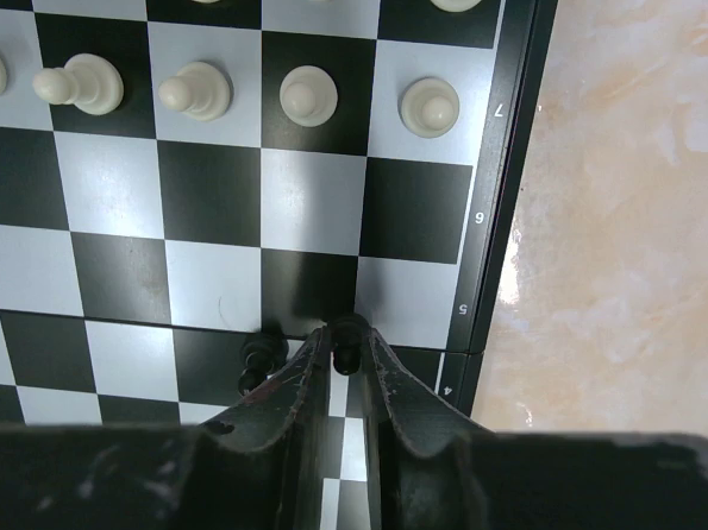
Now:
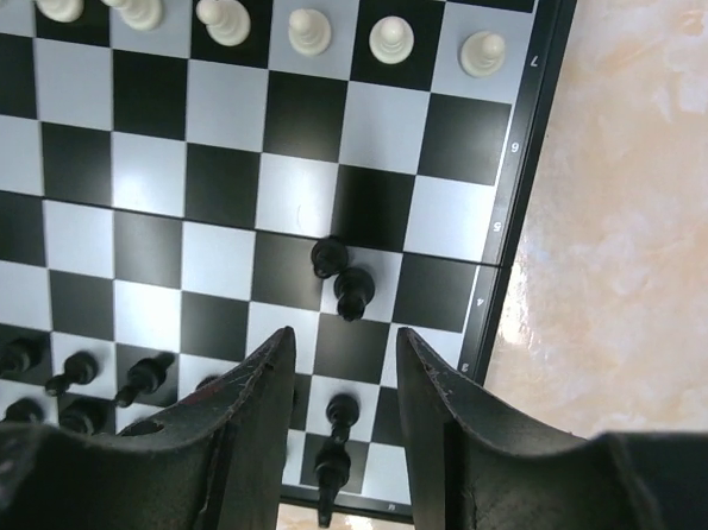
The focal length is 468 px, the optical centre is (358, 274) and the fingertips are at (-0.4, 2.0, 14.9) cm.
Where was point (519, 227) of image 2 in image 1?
[490, 306]
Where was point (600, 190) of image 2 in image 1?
[589, 249]
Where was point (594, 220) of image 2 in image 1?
[582, 283]
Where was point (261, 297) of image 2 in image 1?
[190, 397]
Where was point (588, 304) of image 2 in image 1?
[577, 374]
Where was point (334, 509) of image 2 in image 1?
out of view
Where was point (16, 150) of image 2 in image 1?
out of view
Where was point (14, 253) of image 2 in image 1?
out of view
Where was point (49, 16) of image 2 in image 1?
out of view
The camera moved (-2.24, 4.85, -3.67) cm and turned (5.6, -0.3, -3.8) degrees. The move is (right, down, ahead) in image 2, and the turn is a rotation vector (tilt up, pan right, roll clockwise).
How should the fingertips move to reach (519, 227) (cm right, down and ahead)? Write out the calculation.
Same point in image 1: (490, 306)
Lens distortion: small
With the camera's turn undone = (490, 306) rotated by (-5.6, 0.3, 3.8) degrees = (490, 361)
Disparity in y = 361 - 227 = 134 px
Pixels from centre = 361 - 274 = 87 px
Depth = (focal length × move down - pixels from centre × move ahead) / disparity = (468 × 4.85 - 87 × (-3.67)) / 134 = (2269.8 - (-319.29)) / 134 = 2589.09 / 134 = 19.3 cm
Right of the camera = (x - centre x) × depth / focal length = (519 - 358) × 19.3 / 468 = 6.6 cm
Down from the camera = (y - centre y) × depth / focal length = (227 - 274) × 19.3 / 468 = -1.9 cm
From the fingertips = (right, down, depth) - fingertips = (6.6, -1.9, 19.3) - (-0.4, 2.0, 14.9) = (7.0, -3.9, 4.4) cm
Between the fingers? no
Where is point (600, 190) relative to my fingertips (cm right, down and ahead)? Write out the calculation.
Same point in image 1: (589, 249)
Lens distortion: small
With the camera's turn undone = (589, 249) rotated by (-5.6, 0.3, 3.8) degrees = (592, 310)
Disparity in y = 310 - 190 = 120 px
Pixels from centre = 310 - 274 = 36 px
Depth = (focal length × move down - pixels from centre × move ahead) / disparity = (468 × 4.85 - 36 × (-3.67)) / 120 = (2269.8 - (-132.12)) / 120 = 2401.92 / 120 = 20.0 cm
Right of the camera ≈ 10.5 cm
Down from the camera ≈ -3.6 cm
From the fingertips = (right, down, depth) - fingertips = (10.5, -3.6, 20.0) - (-0.4, 2.0, 14.9) = (10.9, -5.6, 5.1) cm
Between the fingers? no
